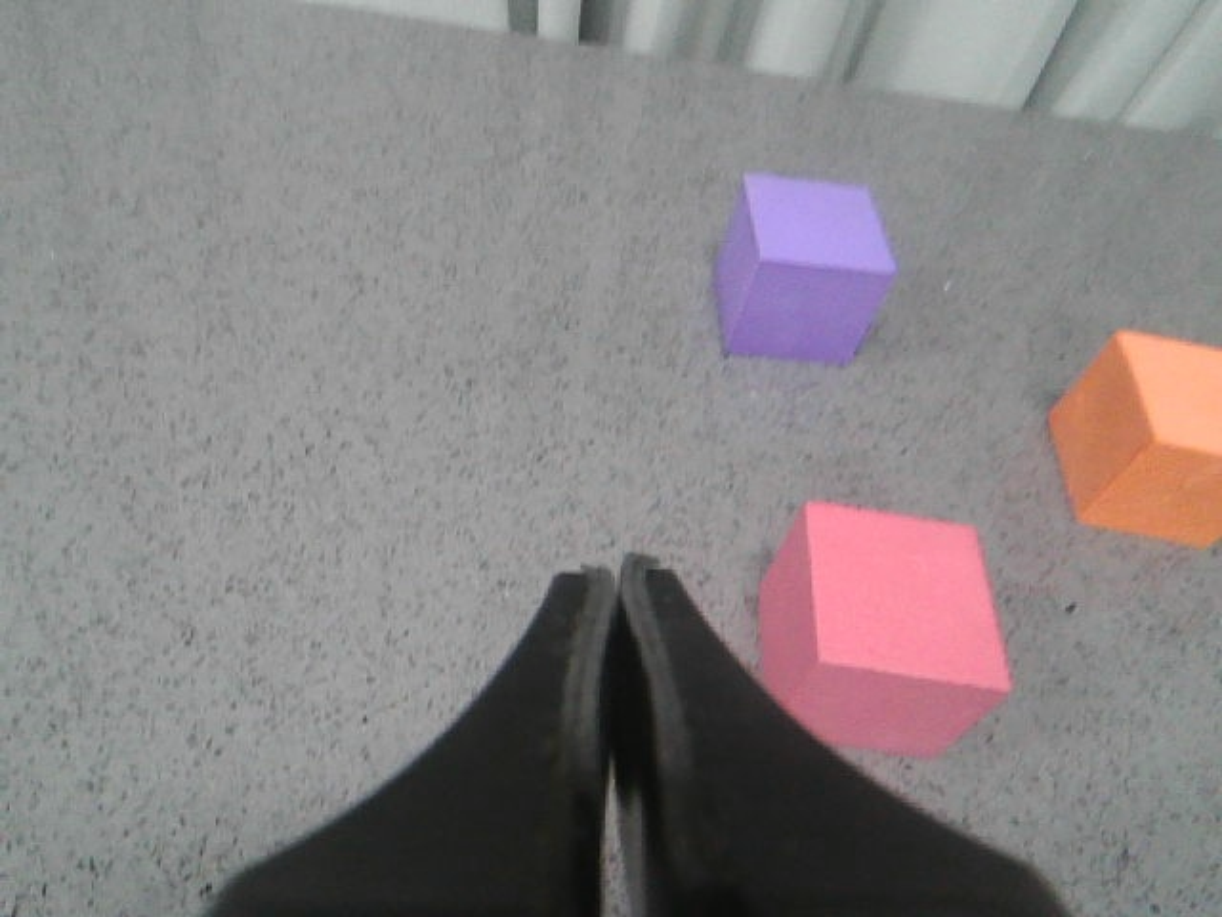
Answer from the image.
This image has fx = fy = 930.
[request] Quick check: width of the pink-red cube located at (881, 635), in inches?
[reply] 3.3 in
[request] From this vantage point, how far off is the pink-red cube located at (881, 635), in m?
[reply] 0.287 m
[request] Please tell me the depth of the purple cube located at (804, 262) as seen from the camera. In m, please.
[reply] 0.398 m
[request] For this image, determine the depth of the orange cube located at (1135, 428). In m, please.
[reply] 0.375 m
